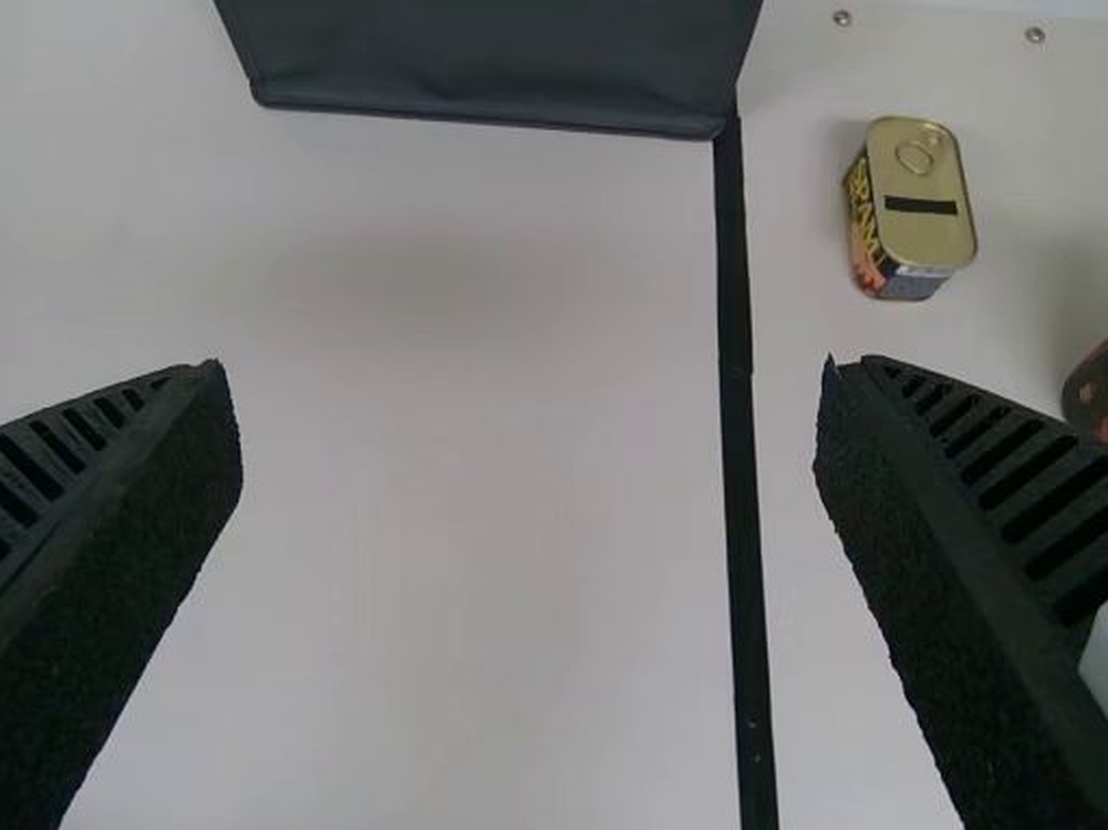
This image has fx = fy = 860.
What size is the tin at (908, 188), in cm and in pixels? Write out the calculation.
True size ≈ 10.9 cm
Endpoints: (902, 118), (918, 299)
Size in pixels = √((918 − 902)² + (299 − 118)²) = 182 px
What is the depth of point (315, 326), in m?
0.47
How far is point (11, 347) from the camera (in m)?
0.45
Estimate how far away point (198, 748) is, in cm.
37.8
